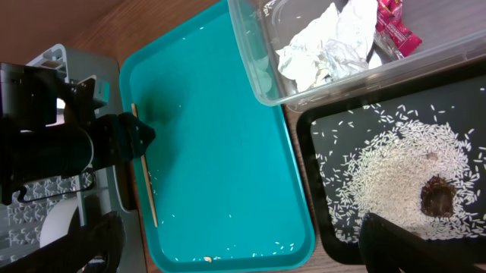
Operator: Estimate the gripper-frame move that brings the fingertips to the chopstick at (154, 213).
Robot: left 161 mm, then down 248 mm, then forward 280 mm
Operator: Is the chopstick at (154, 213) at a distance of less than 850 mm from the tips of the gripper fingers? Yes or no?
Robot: yes
